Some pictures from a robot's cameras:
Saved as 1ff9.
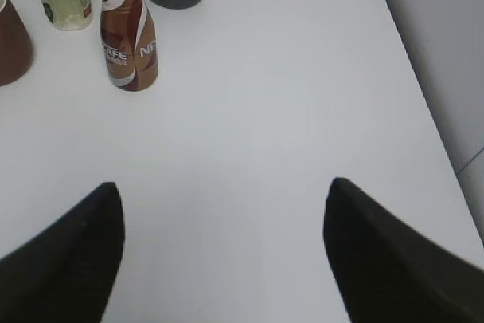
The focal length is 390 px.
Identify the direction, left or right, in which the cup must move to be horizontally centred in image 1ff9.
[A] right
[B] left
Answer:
[A] right
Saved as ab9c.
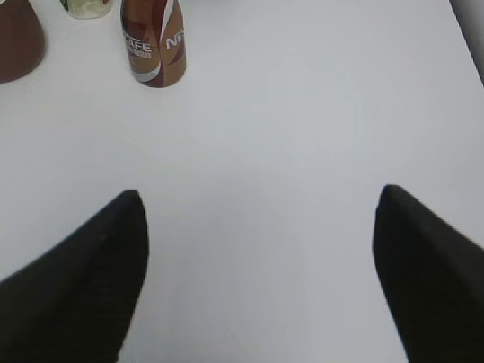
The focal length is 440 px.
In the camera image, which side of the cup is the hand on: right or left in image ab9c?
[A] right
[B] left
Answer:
[A] right
